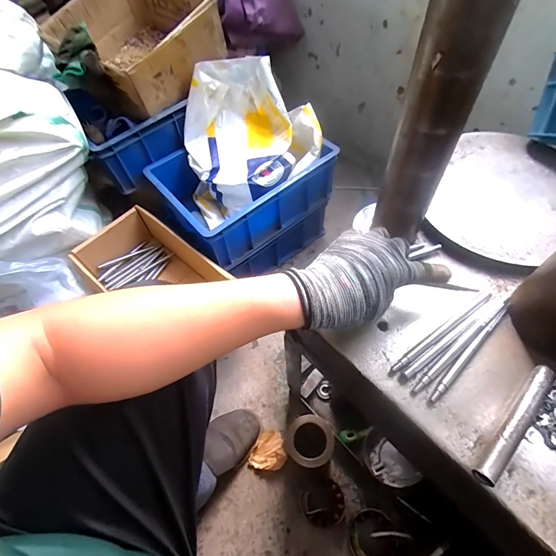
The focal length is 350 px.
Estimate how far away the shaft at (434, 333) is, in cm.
41.7
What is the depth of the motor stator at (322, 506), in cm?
68.9
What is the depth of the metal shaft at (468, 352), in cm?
39.9
